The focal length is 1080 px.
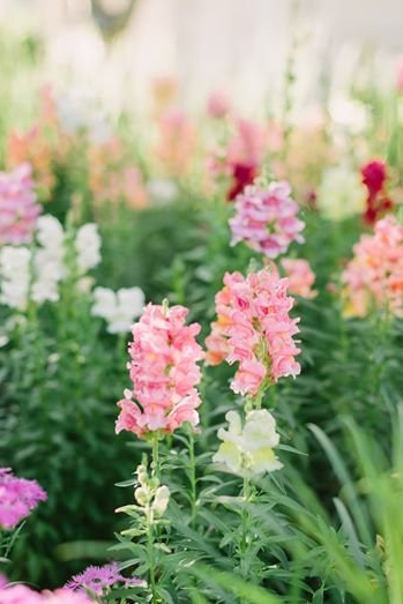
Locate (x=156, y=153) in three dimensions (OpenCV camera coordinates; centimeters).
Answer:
(-25, -81, 594)

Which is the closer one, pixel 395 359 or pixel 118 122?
pixel 395 359

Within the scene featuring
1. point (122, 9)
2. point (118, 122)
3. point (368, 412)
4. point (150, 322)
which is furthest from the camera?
point (122, 9)

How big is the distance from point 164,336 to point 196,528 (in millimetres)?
672

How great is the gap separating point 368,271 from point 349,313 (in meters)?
0.25

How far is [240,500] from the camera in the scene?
202cm

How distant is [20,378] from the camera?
355 cm

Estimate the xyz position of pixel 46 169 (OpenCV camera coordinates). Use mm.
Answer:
(-703, -603, 4938)

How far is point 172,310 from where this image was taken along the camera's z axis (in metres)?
2.02

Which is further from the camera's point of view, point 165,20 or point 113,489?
point 165,20

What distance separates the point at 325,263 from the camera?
4105 mm

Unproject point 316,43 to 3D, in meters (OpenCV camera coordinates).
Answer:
(0.72, -1.60, 6.78)

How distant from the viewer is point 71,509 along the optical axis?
3127 mm

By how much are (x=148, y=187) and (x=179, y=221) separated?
389 mm

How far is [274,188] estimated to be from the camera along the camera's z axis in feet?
9.66

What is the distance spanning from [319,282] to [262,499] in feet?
6.21

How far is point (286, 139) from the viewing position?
4.19 m

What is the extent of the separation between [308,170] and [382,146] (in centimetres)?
48

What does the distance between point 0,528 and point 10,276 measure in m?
1.42

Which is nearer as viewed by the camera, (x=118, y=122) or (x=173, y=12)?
(x=118, y=122)

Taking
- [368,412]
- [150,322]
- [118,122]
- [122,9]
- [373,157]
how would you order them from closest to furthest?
[150,322]
[368,412]
[373,157]
[118,122]
[122,9]

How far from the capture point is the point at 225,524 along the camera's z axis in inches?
87.9

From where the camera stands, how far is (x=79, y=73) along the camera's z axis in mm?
6258
